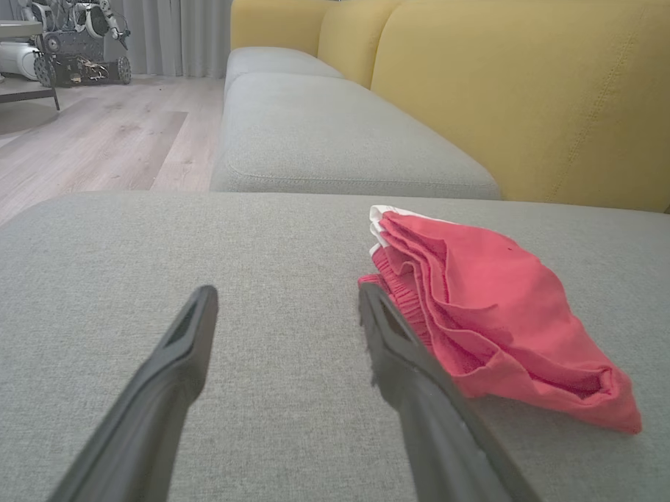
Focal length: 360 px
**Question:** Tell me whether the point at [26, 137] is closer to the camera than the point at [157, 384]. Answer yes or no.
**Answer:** no

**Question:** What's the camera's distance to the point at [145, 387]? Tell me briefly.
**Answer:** Maybe 0.065m.

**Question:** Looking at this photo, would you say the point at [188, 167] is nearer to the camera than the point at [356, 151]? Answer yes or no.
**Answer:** no

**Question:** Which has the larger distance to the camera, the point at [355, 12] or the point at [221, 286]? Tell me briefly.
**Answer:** The point at [355, 12].

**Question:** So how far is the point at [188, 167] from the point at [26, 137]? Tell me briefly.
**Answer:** They're about 0.872m apart.

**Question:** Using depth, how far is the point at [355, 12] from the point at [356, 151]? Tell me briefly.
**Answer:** Best guess: 1.438m.

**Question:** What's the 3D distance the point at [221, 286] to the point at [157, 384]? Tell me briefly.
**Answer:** It comes to 0.228m.

